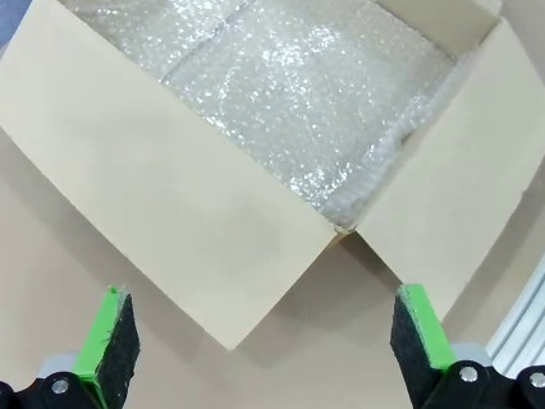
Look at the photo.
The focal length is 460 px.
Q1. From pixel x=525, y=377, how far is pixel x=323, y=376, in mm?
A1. 318 millimeters.

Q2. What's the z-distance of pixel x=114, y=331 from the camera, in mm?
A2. 120 millimeters.

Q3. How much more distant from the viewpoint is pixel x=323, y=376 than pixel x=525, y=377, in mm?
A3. 298 millimeters.

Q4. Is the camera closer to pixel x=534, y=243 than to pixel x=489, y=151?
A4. No.

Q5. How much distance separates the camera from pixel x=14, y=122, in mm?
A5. 369 millimeters.

